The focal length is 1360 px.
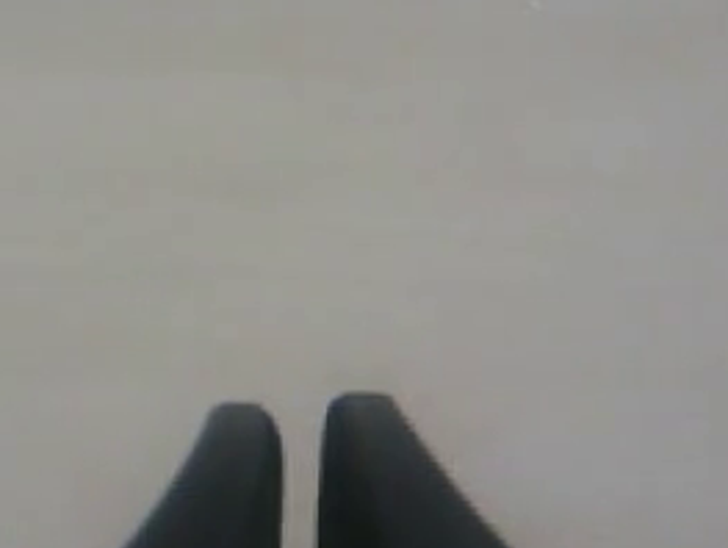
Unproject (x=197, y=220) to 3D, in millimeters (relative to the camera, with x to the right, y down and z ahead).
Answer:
(-63, -20, 510)

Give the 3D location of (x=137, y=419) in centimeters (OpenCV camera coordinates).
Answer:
(-7.0, 4.4, 41.8)

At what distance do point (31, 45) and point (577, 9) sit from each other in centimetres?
26.2

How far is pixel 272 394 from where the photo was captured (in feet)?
1.420

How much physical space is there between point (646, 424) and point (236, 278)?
5.89 inches

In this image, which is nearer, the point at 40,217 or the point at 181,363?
the point at 181,363

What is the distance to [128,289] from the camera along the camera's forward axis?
1.554 feet

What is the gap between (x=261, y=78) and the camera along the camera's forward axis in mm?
605

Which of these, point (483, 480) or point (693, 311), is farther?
point (693, 311)

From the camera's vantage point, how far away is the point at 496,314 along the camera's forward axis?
0.458 meters

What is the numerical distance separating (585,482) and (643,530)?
0.070 ft

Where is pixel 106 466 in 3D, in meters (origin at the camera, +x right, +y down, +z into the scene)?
(-0.076, 0.056, 0.401)

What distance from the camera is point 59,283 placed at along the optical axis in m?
0.478

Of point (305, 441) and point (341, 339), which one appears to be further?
point (341, 339)

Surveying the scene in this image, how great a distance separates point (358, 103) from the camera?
58.2cm

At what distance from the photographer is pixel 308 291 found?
0.469 metres

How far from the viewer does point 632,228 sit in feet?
1.630

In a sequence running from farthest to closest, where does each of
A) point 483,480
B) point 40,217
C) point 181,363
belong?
1. point 40,217
2. point 181,363
3. point 483,480

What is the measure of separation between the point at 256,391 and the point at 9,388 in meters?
0.078

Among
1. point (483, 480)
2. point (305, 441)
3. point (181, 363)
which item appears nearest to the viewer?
point (305, 441)

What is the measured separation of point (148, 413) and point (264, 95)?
0.212 m

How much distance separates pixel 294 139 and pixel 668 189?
0.491 ft

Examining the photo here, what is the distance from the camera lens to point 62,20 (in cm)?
66.0
